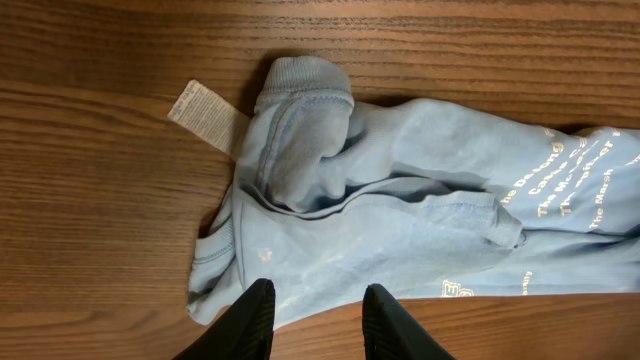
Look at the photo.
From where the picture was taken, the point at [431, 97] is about 0.205 m away.
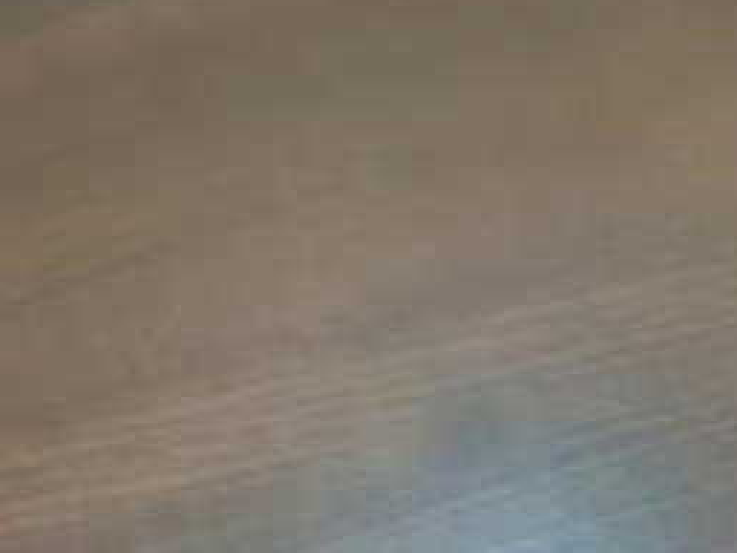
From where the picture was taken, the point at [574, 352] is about 0.411 m away.
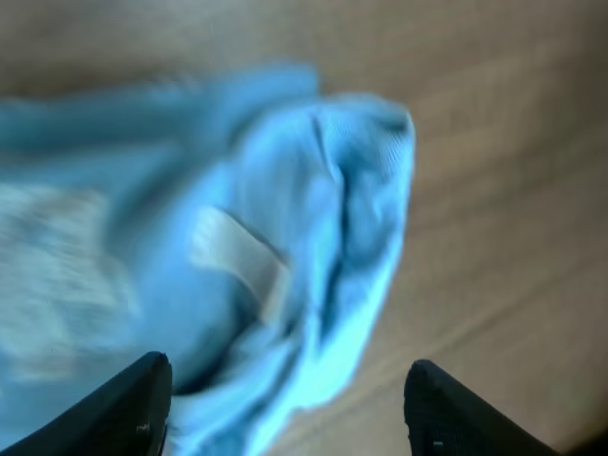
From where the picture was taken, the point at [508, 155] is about 0.263 m away.
